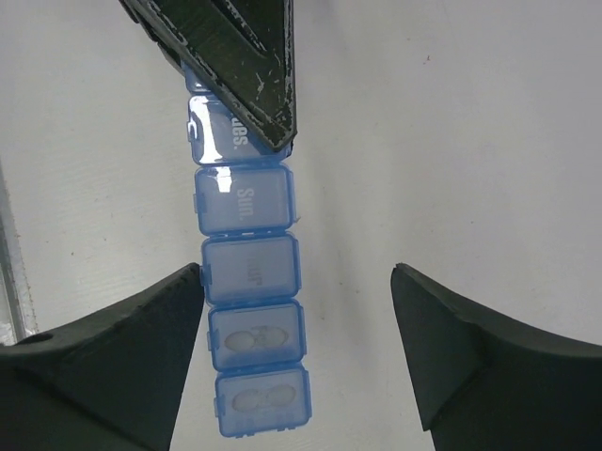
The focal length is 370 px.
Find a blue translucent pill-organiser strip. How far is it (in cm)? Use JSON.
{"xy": [243, 183], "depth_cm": 15.1}
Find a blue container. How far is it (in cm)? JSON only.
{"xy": [256, 401], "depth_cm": 15.2}
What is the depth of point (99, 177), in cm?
32.1
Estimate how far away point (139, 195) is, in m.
0.323
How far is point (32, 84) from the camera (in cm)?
32.4
